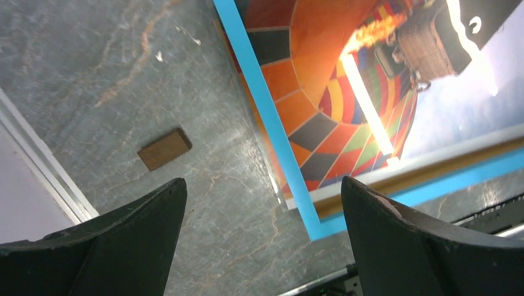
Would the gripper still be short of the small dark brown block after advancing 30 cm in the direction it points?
nope
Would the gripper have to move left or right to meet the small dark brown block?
Confirmed: left.
